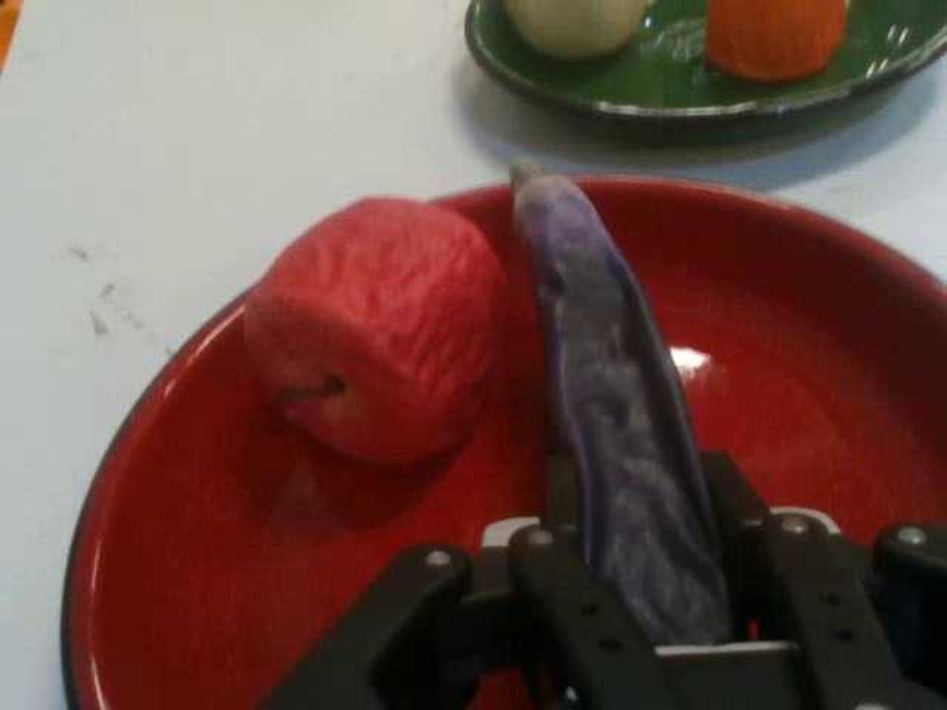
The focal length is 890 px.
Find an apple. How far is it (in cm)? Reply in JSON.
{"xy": [378, 327], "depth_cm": 22.9}
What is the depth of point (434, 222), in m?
0.254
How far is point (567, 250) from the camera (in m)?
0.198
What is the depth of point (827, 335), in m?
0.270
